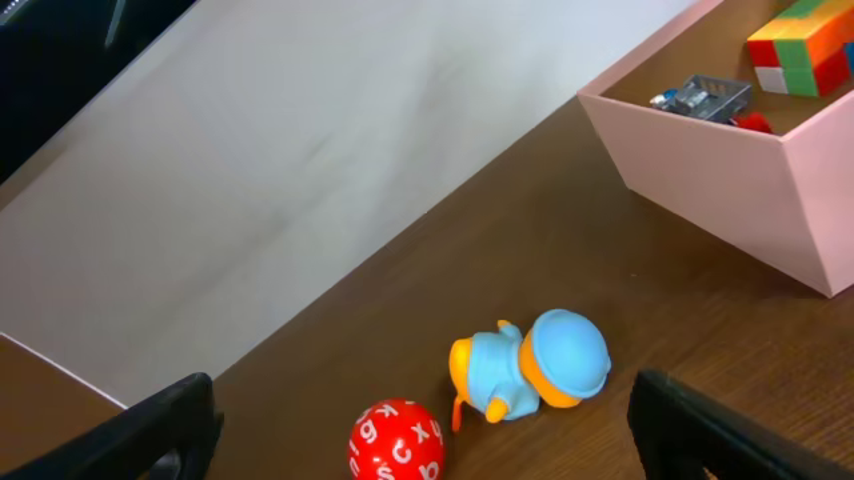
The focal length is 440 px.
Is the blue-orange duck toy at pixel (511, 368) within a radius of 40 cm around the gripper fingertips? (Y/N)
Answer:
Y.
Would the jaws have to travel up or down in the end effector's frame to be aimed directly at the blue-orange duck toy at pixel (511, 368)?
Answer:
down
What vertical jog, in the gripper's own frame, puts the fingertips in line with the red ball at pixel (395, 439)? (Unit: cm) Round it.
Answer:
down 15
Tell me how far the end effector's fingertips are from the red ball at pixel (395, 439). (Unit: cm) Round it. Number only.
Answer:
19
